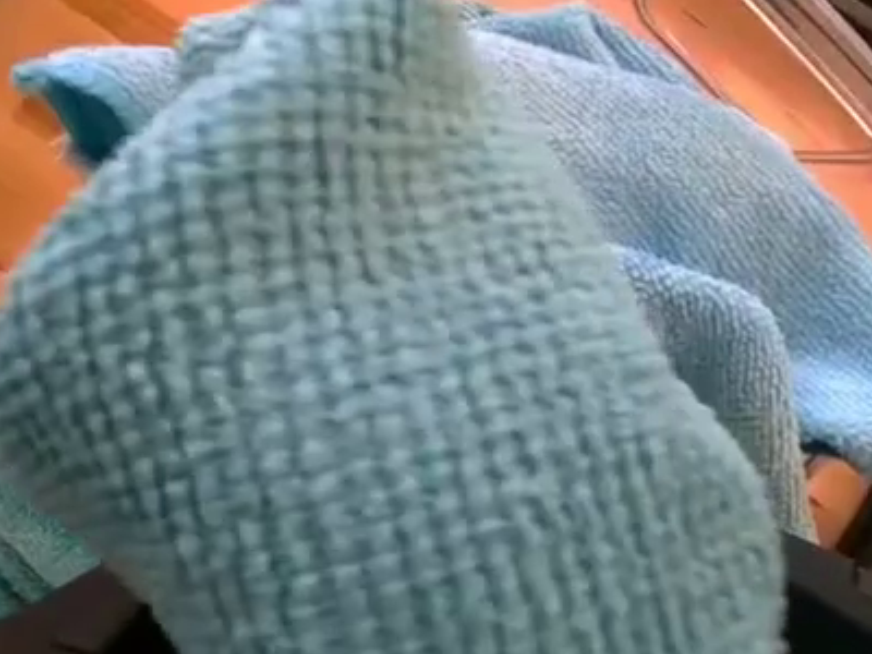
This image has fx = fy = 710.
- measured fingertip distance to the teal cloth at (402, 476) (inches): 2.2
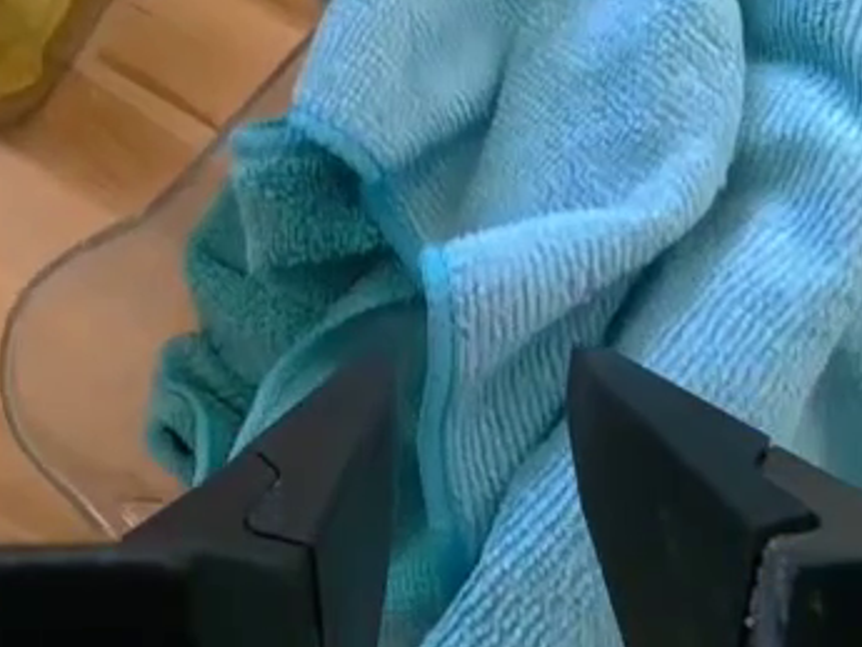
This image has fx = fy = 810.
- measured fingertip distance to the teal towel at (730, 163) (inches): 2.8
